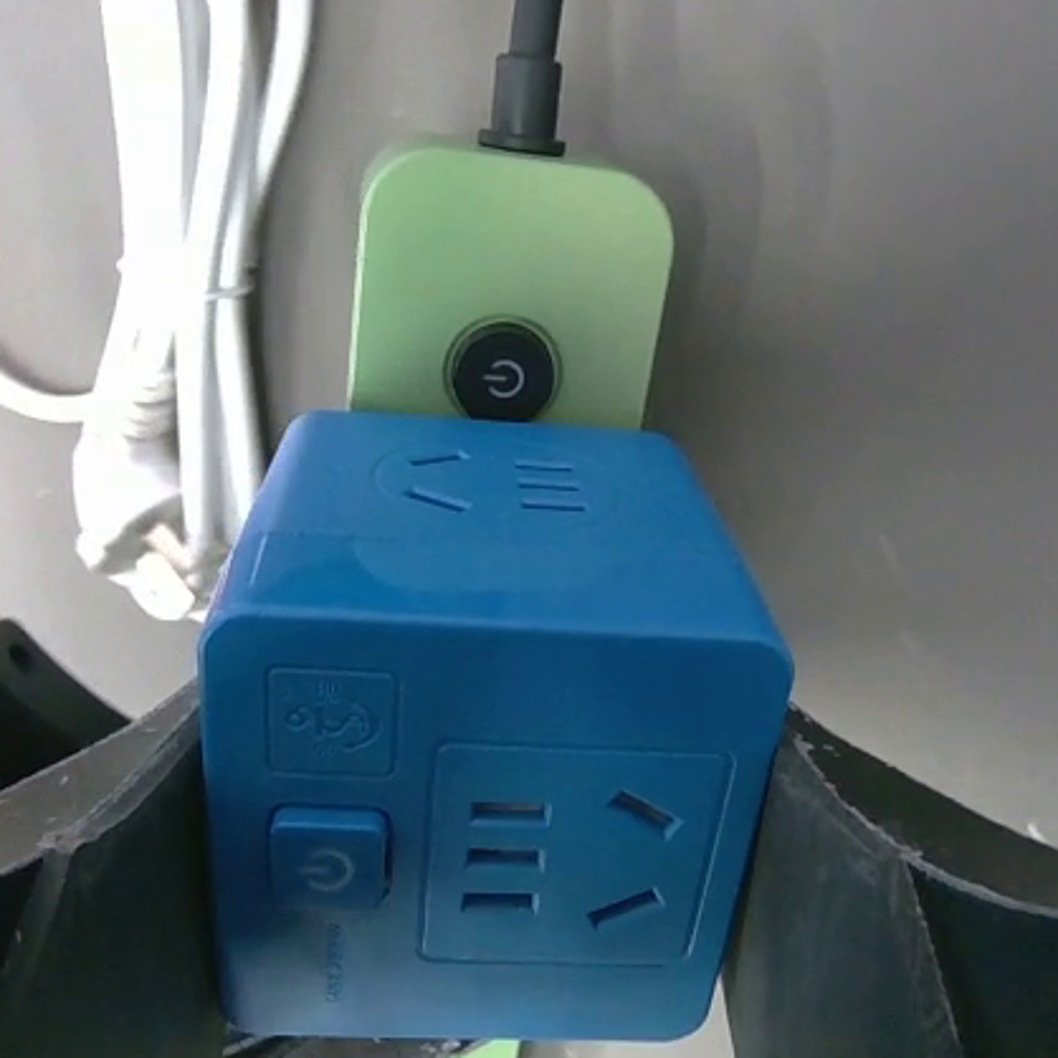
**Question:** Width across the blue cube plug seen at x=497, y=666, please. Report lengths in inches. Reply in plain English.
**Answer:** Side to side, the width of the blue cube plug seen at x=497, y=666 is about 2.2 in.

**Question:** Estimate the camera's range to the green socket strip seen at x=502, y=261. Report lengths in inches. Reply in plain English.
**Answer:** The scene depth at the green socket strip seen at x=502, y=261 is 5.6 in.

